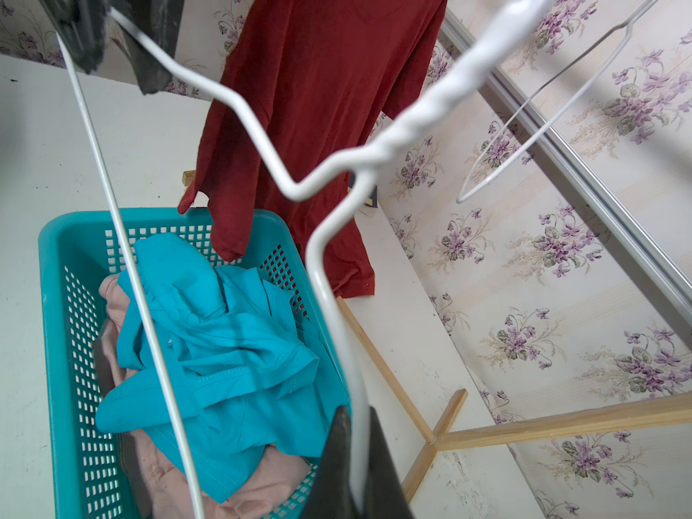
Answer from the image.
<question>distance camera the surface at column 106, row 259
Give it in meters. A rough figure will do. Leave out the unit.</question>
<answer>0.35</answer>
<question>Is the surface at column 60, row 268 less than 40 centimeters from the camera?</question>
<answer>yes</answer>
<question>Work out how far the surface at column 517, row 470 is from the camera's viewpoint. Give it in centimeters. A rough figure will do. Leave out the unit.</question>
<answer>58</answer>
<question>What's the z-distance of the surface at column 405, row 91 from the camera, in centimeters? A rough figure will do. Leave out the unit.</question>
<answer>56</answer>
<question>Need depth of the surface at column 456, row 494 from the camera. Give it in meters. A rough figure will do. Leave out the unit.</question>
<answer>0.49</answer>
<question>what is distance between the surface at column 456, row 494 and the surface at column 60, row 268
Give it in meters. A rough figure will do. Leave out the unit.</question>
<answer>0.62</answer>
